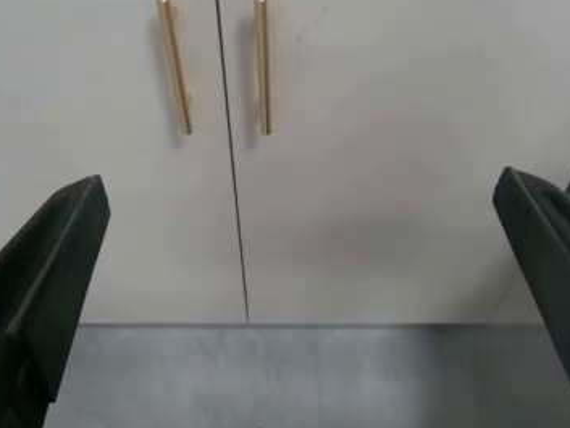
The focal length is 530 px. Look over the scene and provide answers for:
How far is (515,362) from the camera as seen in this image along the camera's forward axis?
950mm

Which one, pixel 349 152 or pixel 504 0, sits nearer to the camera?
pixel 504 0

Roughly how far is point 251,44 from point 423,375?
68.6 centimetres

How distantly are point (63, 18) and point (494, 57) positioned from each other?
0.392 meters

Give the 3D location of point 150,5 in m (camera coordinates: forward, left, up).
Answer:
(0.444, 0.114, 0.177)

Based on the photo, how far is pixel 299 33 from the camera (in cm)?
47.2

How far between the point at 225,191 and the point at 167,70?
17.7cm

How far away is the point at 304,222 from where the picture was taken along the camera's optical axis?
0.679m

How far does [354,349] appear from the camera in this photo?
959 mm

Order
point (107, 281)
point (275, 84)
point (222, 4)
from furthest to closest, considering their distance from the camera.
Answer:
point (107, 281) → point (275, 84) → point (222, 4)

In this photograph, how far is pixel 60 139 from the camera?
0.557 m

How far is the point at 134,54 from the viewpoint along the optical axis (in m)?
0.480

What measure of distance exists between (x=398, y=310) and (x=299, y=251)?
0.771ft

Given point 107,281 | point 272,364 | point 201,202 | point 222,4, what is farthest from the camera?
point 272,364

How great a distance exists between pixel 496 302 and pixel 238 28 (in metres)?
0.618

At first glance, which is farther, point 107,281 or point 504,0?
point 107,281

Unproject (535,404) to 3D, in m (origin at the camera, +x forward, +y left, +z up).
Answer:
(0.906, -0.421, -0.322)

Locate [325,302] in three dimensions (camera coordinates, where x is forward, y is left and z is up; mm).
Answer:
(834, -62, -139)

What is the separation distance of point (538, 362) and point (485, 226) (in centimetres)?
40.1

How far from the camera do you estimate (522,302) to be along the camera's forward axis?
0.839 metres

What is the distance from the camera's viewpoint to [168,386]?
2.965 ft

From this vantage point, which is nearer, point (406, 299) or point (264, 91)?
point (264, 91)

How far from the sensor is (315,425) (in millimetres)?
872
